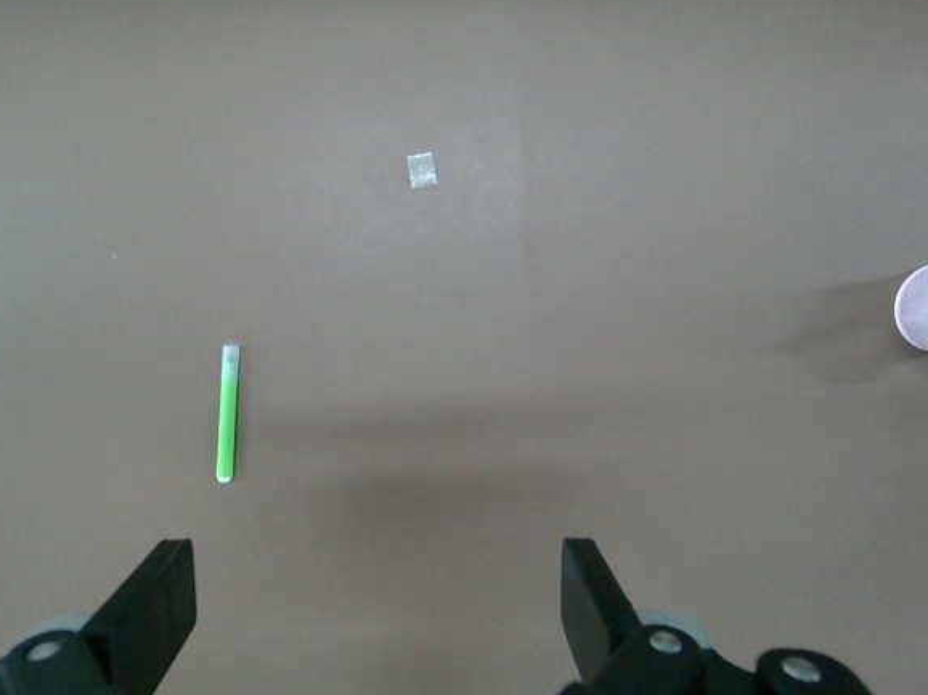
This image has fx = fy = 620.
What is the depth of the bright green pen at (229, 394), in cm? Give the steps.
Real span ≈ 13.3 cm
Edges: (224, 482), (232, 346)
Span in the image = √((232 − 224)² + (482 − 346)²) = 136 px
Depth = focal length × real span / span in the image = 620 × 13.3 / 136 = 60.6 cm
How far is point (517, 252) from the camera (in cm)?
57.3
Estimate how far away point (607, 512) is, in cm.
58.7
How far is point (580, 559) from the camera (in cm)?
13.6
